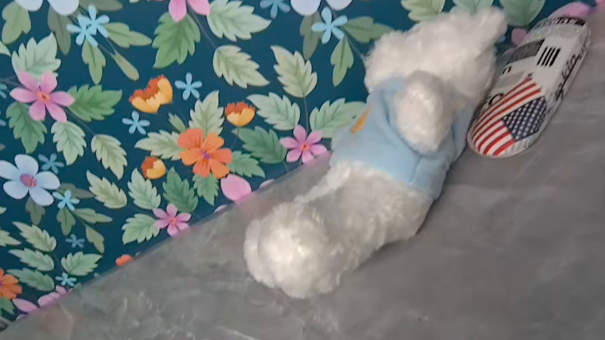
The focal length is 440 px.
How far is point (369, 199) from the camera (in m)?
0.337
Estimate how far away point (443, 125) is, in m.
0.319
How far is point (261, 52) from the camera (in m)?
0.501
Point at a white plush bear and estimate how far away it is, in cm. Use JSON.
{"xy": [332, 221], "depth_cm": 31.5}
